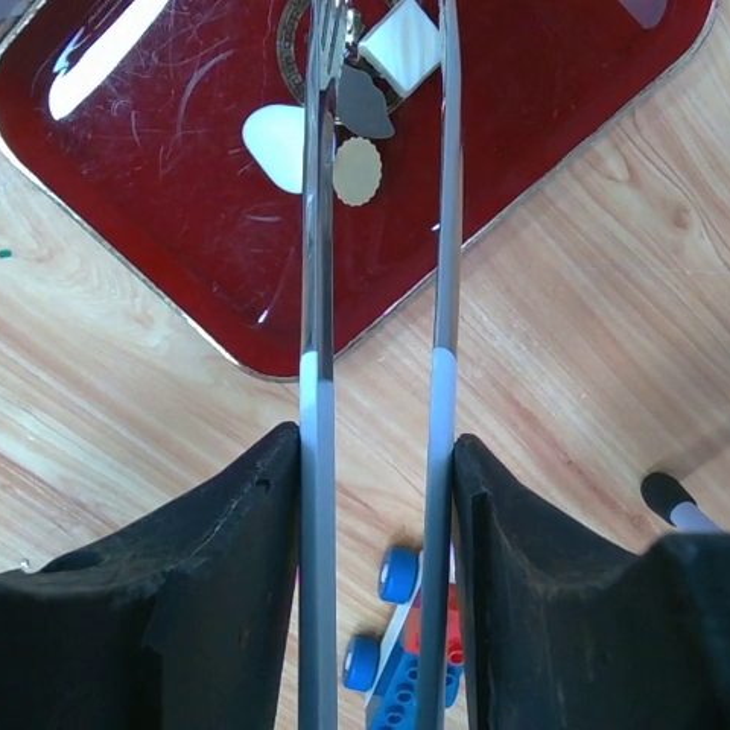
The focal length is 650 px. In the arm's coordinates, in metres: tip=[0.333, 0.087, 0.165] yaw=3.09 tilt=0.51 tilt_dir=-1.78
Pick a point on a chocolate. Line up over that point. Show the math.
Chocolate: pixel (274, 140)
Spot straight below the gripper: (363, 281)
Error right in the image ~ -0.032 m
Error up in the image ~ 0.059 m
Image right, in the arm's axes = (cos(yaw), sin(yaw)) = (cos(3.09), sin(3.09)) = (-0.999, 0.052)
Image up, in the arm's axes = (-sin(yaw), cos(yaw)) = (-0.052, -0.999)
Move = error right * image right + error up * image up = -0.032 * (-0.999, 0.052) + 0.059 * (-0.052, -0.999) = (0.029, -0.061) m
Target = tip + move = (0.333, 0.087) + (0.029, -0.061) = (0.362, 0.026) m
Length of the move = sqrt(0.029**2 + (-0.061)**2) = 0.068 m
Already lined up (within 0.02 m)? 0.068 >= 0.02, so no
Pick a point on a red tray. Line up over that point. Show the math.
Red tray: pixel (160, 137)
Spot straight below the gripper: (363, 281)
Error right in the image ~ -0.078 m
Error up in the image ~ 0.061 m
Image right, in the arm's axes = (cos(yaw), sin(yaw)) = (cos(3.09), sin(3.09)) = (-0.999, 0.052)
Image up, in the arm's axes = (-sin(yaw), cos(yaw)) = (-0.052, -0.999)
Move = error right * image right + error up * image up = -0.078 * (-0.999, 0.052) + 0.061 * (-0.052, -0.999) = (0.075, -0.065) m
Target = tip + move = (0.333, 0.087) + (0.075, -0.065) = (0.408, 0.022) m
Length of the move = sqrt(0.075**2 + (-0.065)**2) = 0.099 m
Already lined up (within 0.02 m)? 0.099 >= 0.02, so no
